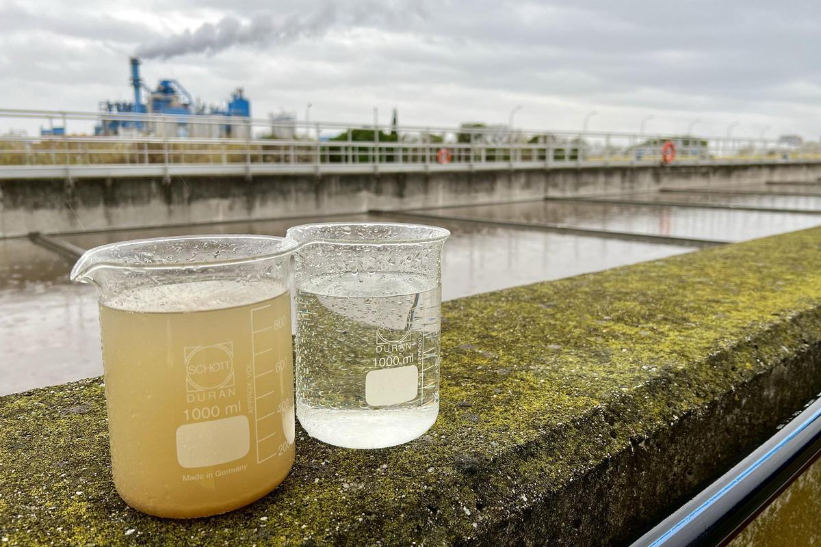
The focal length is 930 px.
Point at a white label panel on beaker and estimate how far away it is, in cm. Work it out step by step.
Location: (213, 441)
Endpoints: (176, 450), (250, 432)
Span in pixels = sqrt((250 - 176)^2 + (450 - 432)^2) = 76 px
Actual span: about 3.9 cm
Distance = focal length * actual span / span in pixels = 930 * 3.9 / 76 = 47.7 cm
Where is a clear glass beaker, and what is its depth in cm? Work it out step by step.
Location: (194, 368)
Endpoints: (187, 238), (204, 513)
Span in pixels = sqrt((204 - 187)^2 + (513 - 238)^2) = 276 px
Actual span: about 14.3 cm
Distance = focal length * actual span / span in pixels = 930 * 14.3 / 276 = 48.2 cm
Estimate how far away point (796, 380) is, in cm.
59.2
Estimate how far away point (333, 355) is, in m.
0.507
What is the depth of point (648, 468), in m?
0.533
